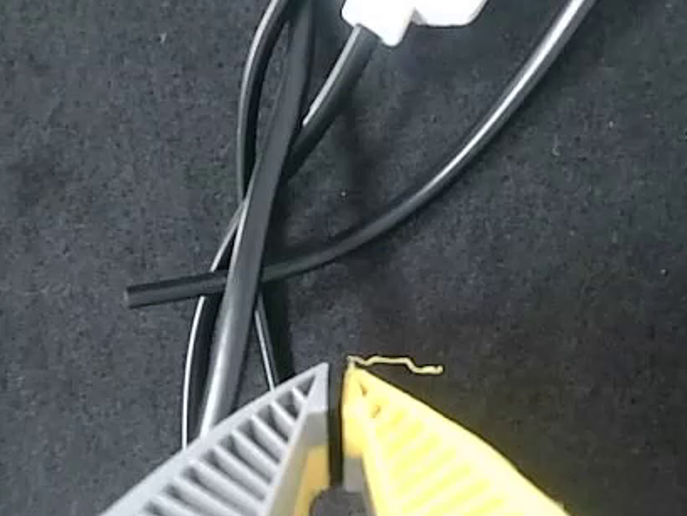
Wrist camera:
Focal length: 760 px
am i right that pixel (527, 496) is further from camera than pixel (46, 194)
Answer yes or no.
no
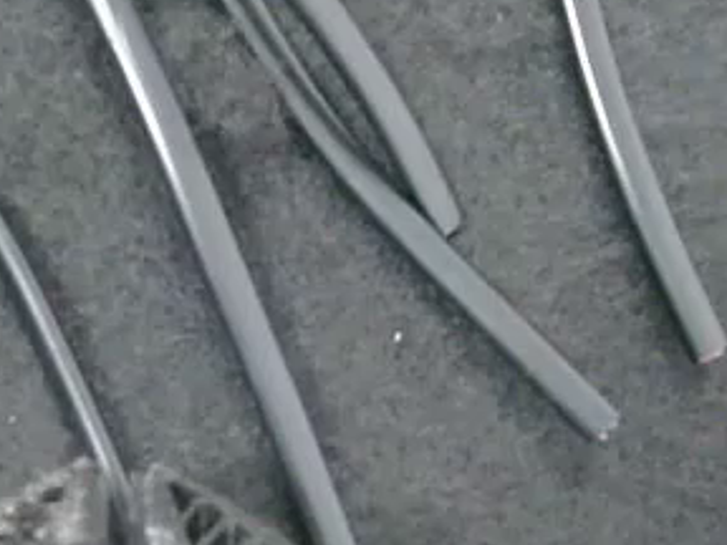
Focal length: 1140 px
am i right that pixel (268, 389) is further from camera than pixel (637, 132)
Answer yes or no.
no
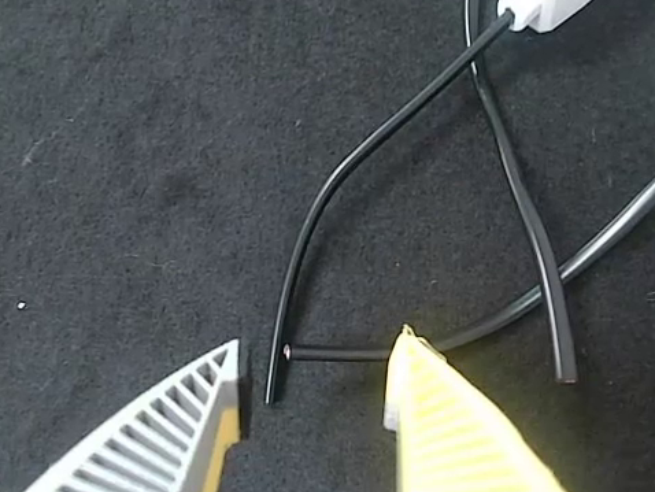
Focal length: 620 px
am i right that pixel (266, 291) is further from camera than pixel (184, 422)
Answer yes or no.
yes
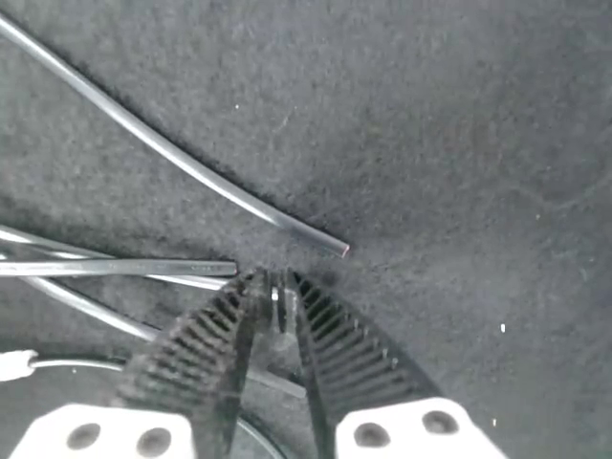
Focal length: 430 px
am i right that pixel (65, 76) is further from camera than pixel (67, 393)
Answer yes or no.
no
